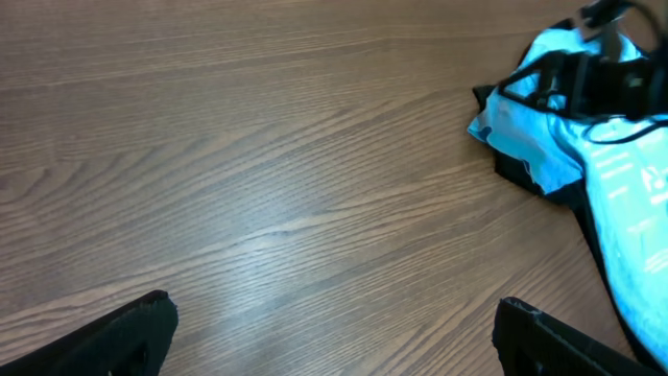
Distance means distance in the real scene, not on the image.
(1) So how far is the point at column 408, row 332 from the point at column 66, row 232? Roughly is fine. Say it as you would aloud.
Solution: Thirty-six centimetres.
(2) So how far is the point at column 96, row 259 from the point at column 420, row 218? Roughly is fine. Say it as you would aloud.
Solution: Thirty-five centimetres.
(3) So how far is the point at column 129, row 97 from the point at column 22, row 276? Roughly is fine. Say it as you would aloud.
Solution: Twenty centimetres.
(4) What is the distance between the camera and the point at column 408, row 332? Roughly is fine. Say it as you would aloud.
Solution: Thirty-eight centimetres.
